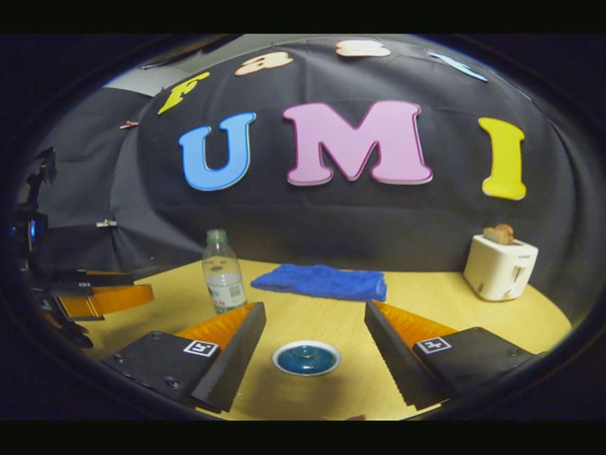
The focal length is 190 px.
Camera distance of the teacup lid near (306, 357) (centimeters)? 19.9 centimeters
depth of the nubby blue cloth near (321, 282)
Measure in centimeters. 48.0 centimeters
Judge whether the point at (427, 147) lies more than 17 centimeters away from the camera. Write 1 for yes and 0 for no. 1
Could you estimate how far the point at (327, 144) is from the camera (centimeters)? 46.2 centimeters
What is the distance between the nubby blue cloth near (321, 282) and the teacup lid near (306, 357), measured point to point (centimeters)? 28.7 centimeters
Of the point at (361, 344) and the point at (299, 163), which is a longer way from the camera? the point at (299, 163)
